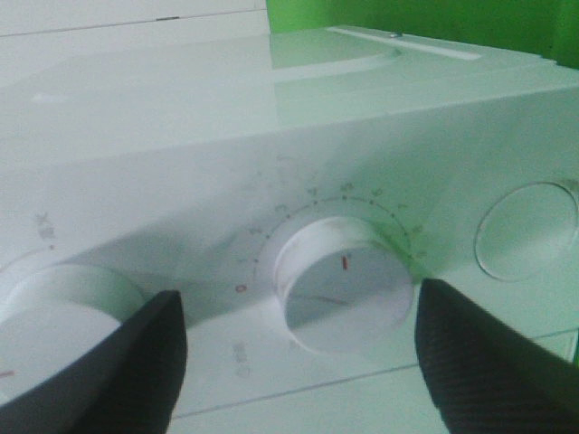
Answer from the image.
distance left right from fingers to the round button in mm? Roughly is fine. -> Right by 73 mm
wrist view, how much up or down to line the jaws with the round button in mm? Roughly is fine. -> Up by 14 mm
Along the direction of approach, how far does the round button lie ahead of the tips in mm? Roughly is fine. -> Approximately 24 mm
